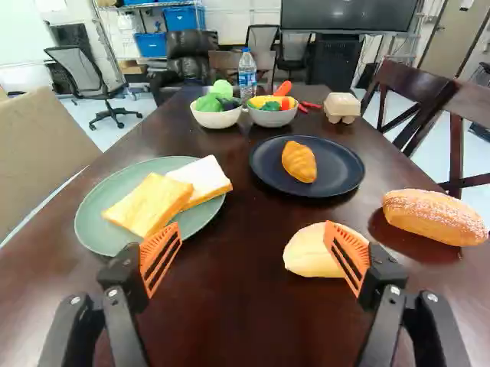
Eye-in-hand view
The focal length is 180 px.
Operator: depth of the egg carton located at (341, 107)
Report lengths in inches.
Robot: 22.8 inches.
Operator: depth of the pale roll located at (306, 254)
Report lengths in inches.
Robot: 8.4 inches.
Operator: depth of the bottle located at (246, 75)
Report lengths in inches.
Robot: 24.3 inches.
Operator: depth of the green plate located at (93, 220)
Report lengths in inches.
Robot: 11.9 inches.
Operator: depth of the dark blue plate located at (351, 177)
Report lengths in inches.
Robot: 15.2 inches.
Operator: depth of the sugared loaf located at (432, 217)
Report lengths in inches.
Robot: 10.0 inches.
